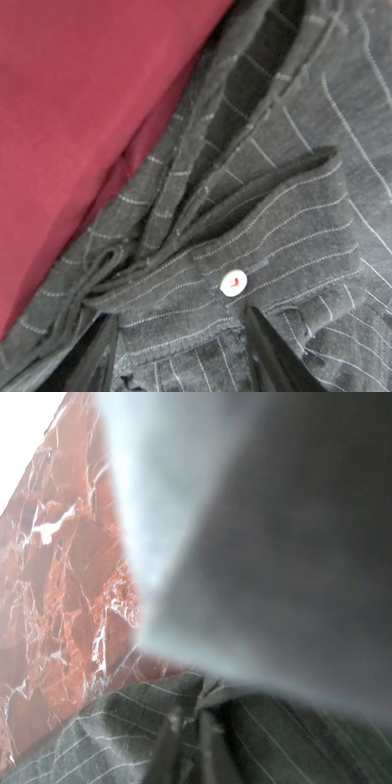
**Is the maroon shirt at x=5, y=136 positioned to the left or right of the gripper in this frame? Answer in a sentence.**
Horizontally, the maroon shirt at x=5, y=136 is offset from the gripper to the left.

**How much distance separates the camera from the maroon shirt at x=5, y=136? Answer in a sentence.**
The maroon shirt at x=5, y=136 lies at roughly 4.8 cm from the camera.

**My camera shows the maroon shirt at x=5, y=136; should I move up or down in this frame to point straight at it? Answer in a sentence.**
In image space, the end effector points at the maroon shirt at x=5, y=136 after moving up.

